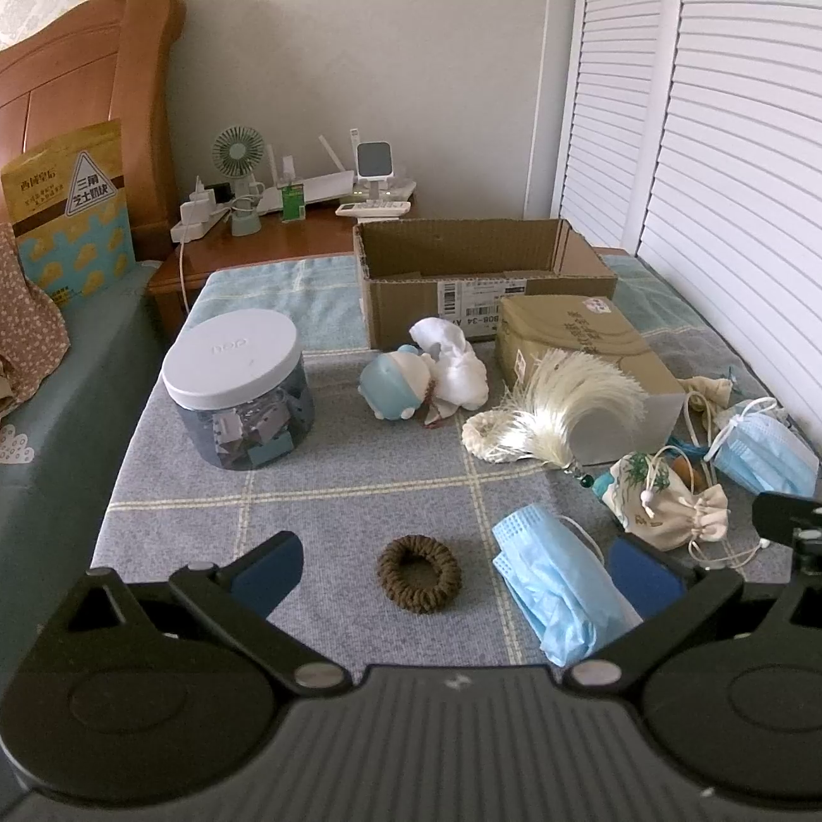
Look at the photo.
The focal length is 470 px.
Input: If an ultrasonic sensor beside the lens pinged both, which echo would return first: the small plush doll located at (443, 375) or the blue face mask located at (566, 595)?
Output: The blue face mask
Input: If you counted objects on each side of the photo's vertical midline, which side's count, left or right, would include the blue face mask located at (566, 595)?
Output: Right
